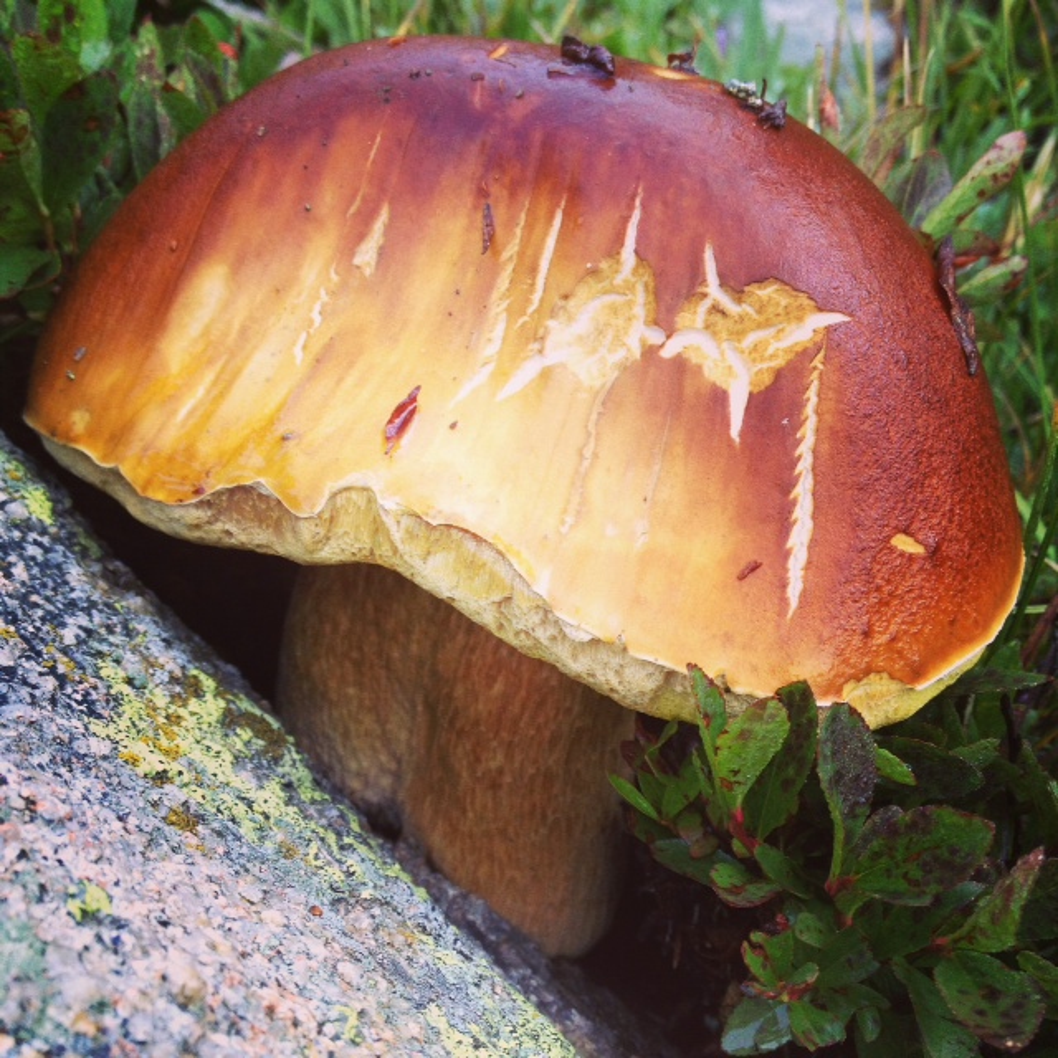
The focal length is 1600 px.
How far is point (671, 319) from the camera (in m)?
0.244
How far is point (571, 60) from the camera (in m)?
0.269
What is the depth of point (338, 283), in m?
0.249
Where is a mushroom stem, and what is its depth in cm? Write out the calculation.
Location: (460, 748)
Edge pixels: (298, 586), (615, 900)
Size in pixels = sqrt((615 - 298)^2 + (900 - 586)^2) = 446 px
Physical size ≈ 8.6 cm
Depth = focal length * physical size / size in pixels = 1600 * 8.6 / 446 = 30.9 cm
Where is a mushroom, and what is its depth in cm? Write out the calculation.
Location: (539, 427)
Edge pixels: (93, 245), (1002, 617)
Size in pixels = sqrt((1002 - 93)^2 + (617 - 245)^2) = 982 px
Physical size ≈ 15.3 cm
Depth = focal length * physical size / size in pixels = 1600 * 15.3 / 982 = 24.9 cm
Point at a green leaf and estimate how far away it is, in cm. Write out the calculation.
Location: (845, 776)
Edge pixels: (837, 875), (845, 705)
Size in pixels = sqrt((845 - 837)^2 + (875 - 705)^2) = 170 px
Physical size ≈ 2.5 cm
Depth = focal length * physical size / size in pixels = 1600 * 2.5 / 170 = 23.5 cm
